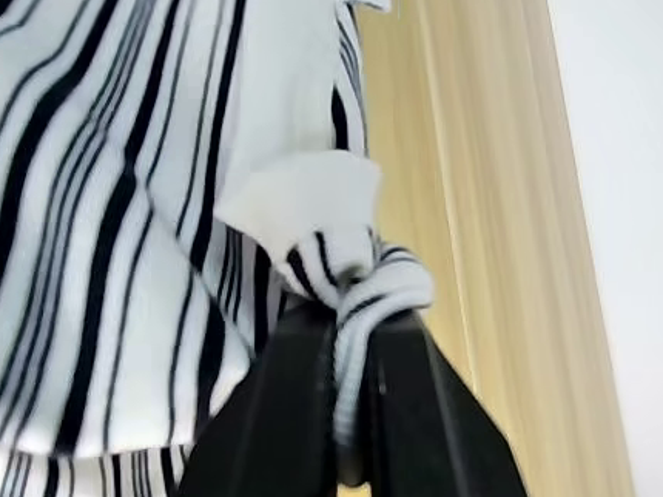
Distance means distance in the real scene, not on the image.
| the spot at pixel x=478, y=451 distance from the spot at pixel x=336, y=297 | 3.1 centimetres. |
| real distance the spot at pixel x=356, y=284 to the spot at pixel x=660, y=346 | 67.6 centimetres. |
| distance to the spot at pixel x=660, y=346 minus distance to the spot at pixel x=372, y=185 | 50.8 centimetres. |
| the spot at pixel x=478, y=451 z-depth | 5.9 centimetres. |
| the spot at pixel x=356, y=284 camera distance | 7.8 centimetres. |
